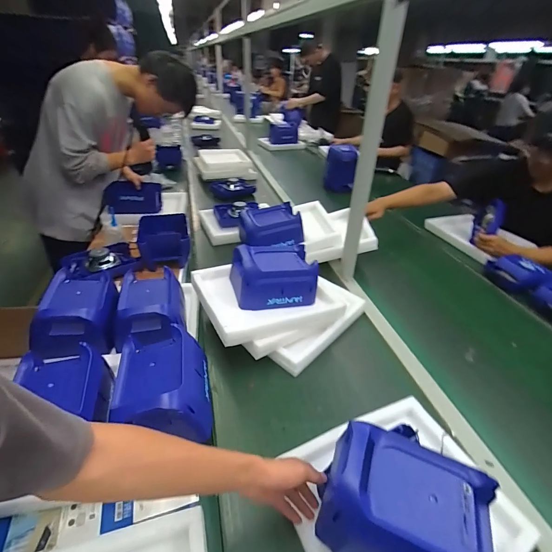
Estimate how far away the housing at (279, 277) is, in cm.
88.4
